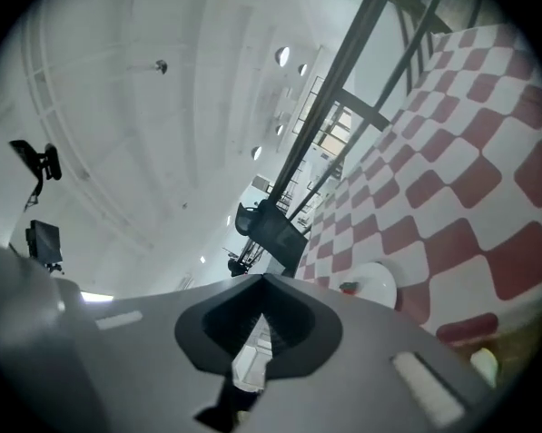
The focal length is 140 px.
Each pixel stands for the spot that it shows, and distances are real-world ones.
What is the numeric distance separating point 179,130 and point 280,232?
3514mm

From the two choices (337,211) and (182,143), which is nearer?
(337,211)

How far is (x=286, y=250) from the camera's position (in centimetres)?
104.3

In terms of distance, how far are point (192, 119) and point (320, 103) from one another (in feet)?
12.113

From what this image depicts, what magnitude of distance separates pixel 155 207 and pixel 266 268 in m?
3.422

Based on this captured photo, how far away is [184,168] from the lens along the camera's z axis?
10.872 ft

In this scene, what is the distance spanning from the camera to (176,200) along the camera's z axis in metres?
3.456

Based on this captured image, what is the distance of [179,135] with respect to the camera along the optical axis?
2642mm

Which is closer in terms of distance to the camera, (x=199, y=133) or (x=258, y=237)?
(x=258, y=237)

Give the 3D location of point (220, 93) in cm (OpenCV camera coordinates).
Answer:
(-137.4, -336.4, 284.2)

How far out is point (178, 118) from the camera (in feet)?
7.690

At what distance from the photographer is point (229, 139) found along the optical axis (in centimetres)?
430.6

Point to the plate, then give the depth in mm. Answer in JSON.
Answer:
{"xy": [370, 283], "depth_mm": 243}

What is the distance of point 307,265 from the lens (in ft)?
1.872

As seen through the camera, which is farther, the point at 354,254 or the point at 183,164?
the point at 183,164

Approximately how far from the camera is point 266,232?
41.32 inches

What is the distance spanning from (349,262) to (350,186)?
32.4 cm

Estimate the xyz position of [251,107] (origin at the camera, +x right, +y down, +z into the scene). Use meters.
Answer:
(-0.699, -3.962, 4.150)
